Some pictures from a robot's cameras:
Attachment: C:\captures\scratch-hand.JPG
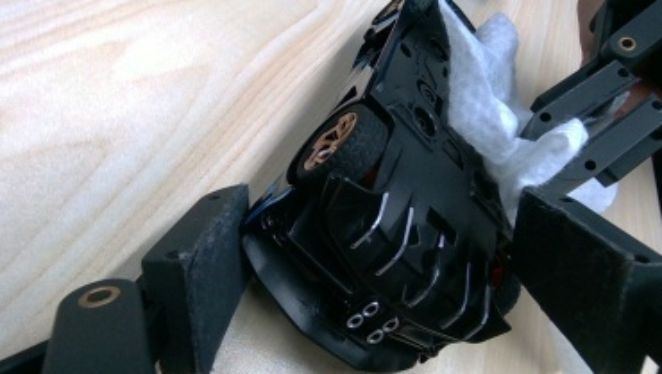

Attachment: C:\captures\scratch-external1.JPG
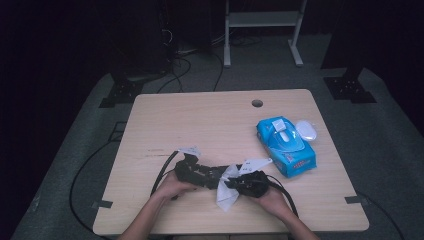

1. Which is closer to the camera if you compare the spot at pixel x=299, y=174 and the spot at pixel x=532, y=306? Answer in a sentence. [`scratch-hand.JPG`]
Between the spot at pixel x=299, y=174 and the spot at pixel x=532, y=306, the lens is nearest to the spot at pixel x=299, y=174.
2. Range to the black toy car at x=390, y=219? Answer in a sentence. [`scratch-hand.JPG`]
Measured from the camera, the black toy car at x=390, y=219 is 7.4 cm away.
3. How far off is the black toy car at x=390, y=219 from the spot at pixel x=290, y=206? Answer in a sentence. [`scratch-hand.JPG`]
The distance separating the spot at pixel x=290, y=206 and the black toy car at x=390, y=219 is roughly 2.0 cm.
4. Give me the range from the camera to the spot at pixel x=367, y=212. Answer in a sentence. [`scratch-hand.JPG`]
The z-distance from the camera to the spot at pixel x=367, y=212 is 7.3 cm.
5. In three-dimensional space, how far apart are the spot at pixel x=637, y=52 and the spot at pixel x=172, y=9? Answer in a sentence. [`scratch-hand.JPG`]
The Euclidean distance from the spot at pixel x=637, y=52 to the spot at pixel x=172, y=9 measures 15.2 cm.
